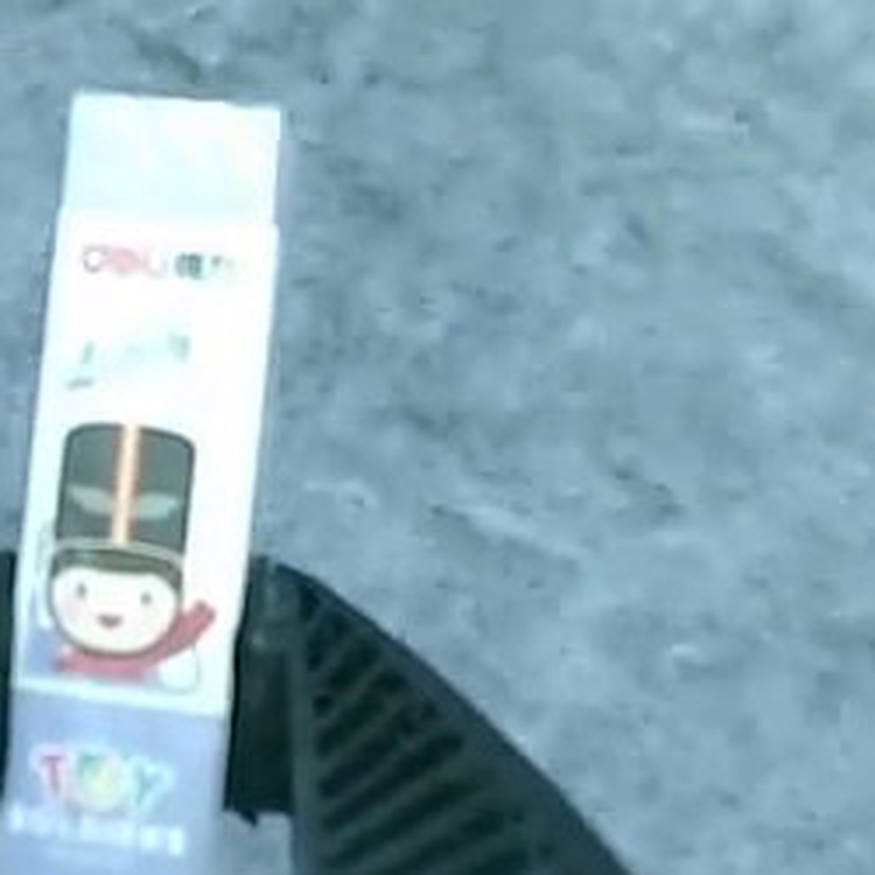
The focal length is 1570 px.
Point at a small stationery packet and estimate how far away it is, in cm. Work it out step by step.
Pixel: (159, 418)
Endpoints: (27, 513), (250, 536)
Size in pixels = sqrt((250 - 27)^2 + (536 - 513)^2) = 224 px
Physical size: about 1.7 cm
Depth = focal length * physical size / size in pixels = 1570 * 1.7 / 224 = 11.9 cm
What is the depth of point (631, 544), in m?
0.173
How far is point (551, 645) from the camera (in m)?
0.175
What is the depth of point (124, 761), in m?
0.116
